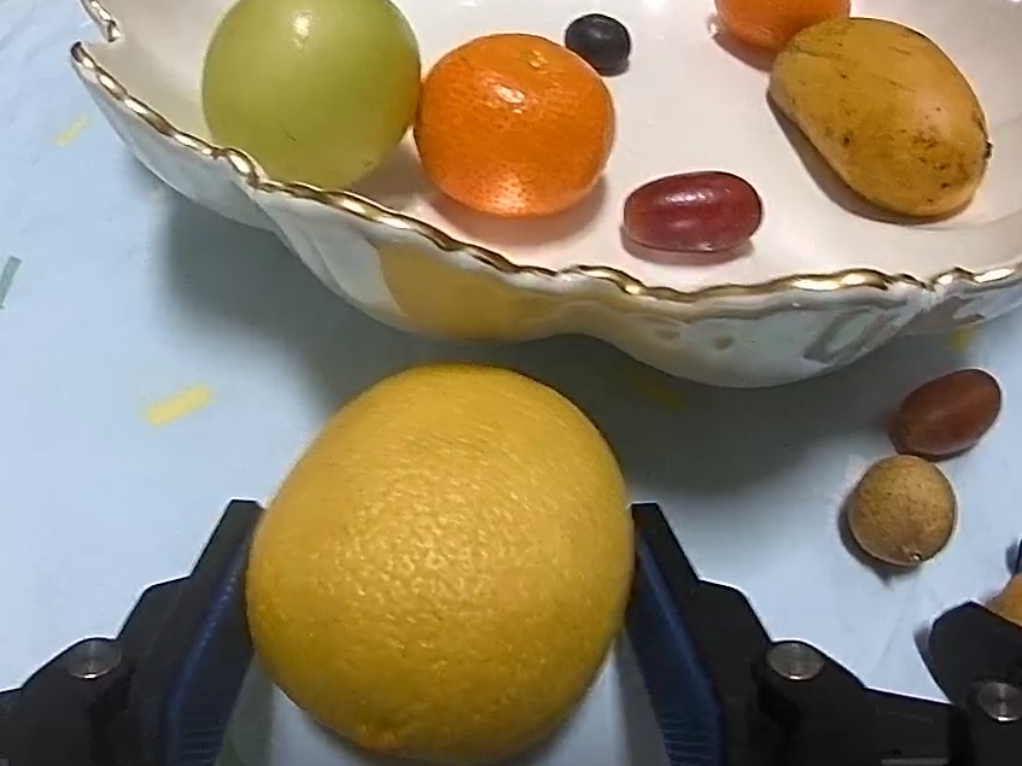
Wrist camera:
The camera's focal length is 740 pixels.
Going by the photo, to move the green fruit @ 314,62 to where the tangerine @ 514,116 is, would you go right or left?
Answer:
right
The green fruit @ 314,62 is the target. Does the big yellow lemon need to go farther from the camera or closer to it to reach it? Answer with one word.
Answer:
farther
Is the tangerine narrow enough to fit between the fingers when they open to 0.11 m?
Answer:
Yep
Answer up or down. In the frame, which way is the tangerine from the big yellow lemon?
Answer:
up
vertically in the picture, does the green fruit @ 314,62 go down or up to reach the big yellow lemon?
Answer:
down
